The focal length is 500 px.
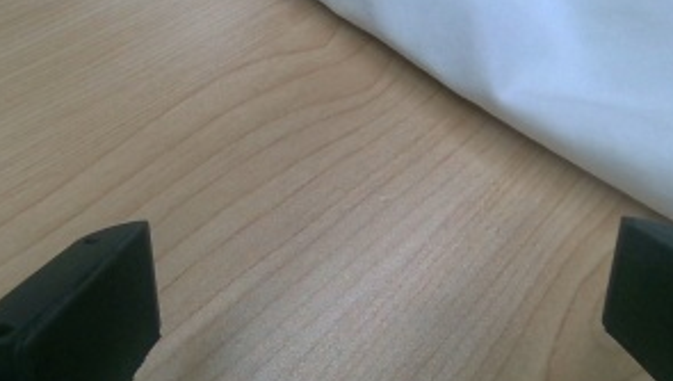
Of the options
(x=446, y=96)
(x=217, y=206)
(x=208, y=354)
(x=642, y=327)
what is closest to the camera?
(x=642, y=327)

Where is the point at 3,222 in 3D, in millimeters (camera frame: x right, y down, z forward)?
(-90, 9, 131)

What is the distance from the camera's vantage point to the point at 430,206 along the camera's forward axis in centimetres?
13.6

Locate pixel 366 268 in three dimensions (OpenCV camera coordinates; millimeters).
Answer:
(7, 20, 125)

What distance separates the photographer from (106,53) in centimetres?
16.8

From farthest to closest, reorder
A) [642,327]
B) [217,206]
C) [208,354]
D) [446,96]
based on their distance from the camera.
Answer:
[446,96], [217,206], [208,354], [642,327]

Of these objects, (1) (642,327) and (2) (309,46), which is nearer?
(1) (642,327)

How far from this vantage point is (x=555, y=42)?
0.482ft

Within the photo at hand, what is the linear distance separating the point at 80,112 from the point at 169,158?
0.036 m

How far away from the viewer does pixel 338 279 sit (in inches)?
4.85

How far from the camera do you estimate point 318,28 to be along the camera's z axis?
0.577 ft

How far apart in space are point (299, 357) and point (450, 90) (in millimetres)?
96

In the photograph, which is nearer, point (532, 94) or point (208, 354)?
point (208, 354)

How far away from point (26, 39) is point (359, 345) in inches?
6.10

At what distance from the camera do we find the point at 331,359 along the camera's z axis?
0.112m

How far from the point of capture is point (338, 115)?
0.153m

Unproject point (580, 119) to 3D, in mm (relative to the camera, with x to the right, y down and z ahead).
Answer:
(66, -19, 136)

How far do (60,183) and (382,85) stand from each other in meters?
0.100

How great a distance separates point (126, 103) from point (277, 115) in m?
0.048

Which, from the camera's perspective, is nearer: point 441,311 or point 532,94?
point 441,311

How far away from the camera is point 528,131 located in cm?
14.3

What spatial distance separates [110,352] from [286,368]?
0.045 m

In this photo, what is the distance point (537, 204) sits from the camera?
0.136 m
